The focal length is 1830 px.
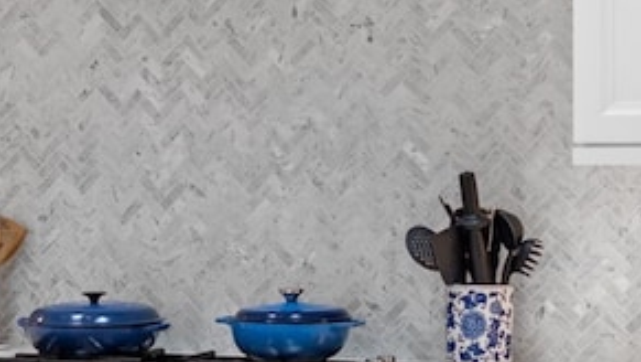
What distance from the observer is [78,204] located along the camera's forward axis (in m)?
4.16

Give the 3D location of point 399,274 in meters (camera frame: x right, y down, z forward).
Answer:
(0.17, 0.20, 3.91)

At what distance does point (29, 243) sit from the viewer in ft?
13.8

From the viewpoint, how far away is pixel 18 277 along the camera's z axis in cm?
421

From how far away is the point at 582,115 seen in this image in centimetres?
340

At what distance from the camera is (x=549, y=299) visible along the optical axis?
3.84 m

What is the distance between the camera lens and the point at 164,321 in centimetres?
403

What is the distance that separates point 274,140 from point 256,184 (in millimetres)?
104

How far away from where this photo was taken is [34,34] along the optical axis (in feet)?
13.8

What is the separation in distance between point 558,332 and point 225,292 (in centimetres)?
73

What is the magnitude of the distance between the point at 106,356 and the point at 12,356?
0.88 ft

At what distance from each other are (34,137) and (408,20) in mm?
927

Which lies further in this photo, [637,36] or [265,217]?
[265,217]

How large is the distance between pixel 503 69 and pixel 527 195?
267 millimetres

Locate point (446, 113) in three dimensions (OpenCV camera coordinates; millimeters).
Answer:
(265, -142, 3895)

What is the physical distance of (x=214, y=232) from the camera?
4047 mm

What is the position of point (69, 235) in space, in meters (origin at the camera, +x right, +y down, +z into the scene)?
(-0.58, 0.12, 4.17)

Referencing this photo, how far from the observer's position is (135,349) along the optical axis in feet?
12.5

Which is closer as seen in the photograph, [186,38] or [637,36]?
[637,36]

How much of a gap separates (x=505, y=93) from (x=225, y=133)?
2.06 feet
